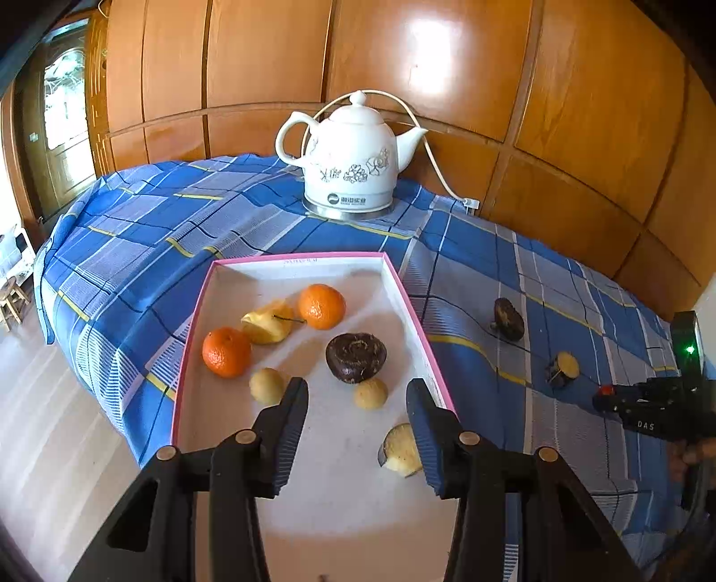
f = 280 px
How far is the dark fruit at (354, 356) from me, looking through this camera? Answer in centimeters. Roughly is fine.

~20 centimeters

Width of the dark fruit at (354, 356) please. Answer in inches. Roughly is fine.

~2 inches

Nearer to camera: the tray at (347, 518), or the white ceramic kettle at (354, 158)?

the tray

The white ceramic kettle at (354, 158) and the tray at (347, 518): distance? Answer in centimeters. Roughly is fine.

~39 centimeters

